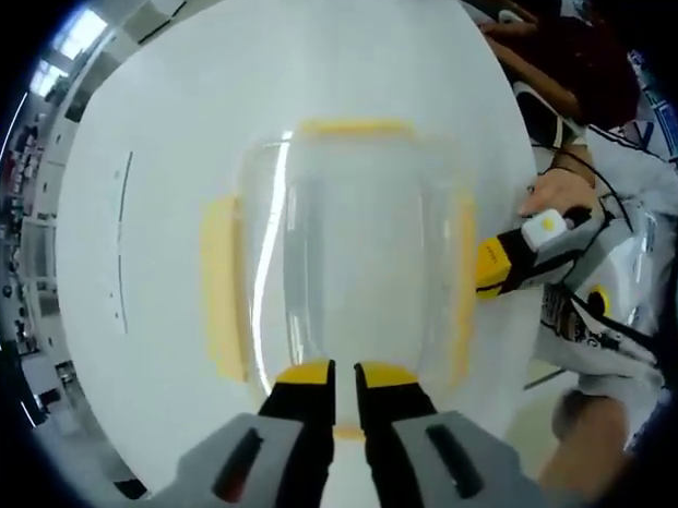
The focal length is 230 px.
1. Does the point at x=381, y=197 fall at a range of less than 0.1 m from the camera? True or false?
false
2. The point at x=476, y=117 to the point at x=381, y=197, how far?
Around 0.147 m, point to point.
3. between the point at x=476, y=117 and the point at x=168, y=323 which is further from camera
the point at x=168, y=323
